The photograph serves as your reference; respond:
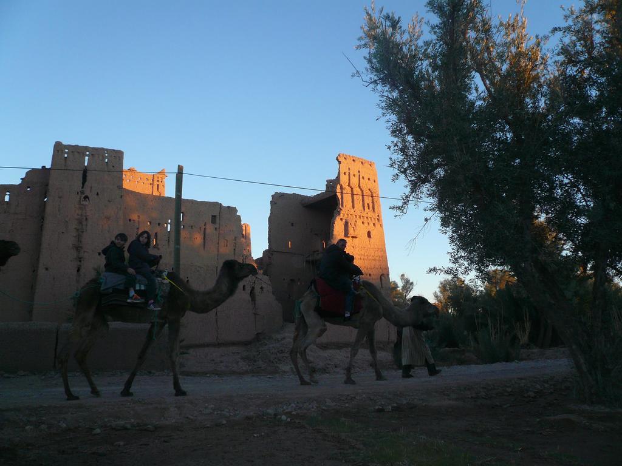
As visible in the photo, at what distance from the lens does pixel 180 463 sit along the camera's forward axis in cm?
506

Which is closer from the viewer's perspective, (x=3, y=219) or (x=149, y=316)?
(x=149, y=316)

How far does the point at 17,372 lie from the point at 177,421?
7543 millimetres

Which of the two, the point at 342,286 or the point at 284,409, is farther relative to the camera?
the point at 342,286

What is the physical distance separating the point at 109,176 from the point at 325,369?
999 cm

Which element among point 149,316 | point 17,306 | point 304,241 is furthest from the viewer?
point 304,241

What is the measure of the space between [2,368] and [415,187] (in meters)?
9.79

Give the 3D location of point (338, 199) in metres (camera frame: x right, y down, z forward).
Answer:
(1.11, -1.39, 23.06)

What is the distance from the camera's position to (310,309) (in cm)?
1066

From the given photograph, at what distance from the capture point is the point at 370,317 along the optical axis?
1118 cm

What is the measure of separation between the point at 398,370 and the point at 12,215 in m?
13.3

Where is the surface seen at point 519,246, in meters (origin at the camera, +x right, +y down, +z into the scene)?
(3.25, 0.20, 8.73)

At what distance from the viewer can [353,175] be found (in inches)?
941

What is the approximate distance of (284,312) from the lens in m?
24.2

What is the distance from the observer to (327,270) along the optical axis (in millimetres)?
10594

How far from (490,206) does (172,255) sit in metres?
13.9

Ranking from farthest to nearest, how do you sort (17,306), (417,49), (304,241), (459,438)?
(304,241) > (17,306) > (417,49) > (459,438)

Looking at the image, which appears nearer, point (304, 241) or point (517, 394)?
point (517, 394)

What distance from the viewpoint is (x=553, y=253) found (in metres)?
9.53

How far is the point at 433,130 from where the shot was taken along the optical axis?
31.2ft

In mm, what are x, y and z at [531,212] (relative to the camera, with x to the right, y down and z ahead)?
(3741, -355, 9492)

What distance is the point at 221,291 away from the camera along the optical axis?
9.68 m

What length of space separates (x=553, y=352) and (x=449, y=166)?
1256cm
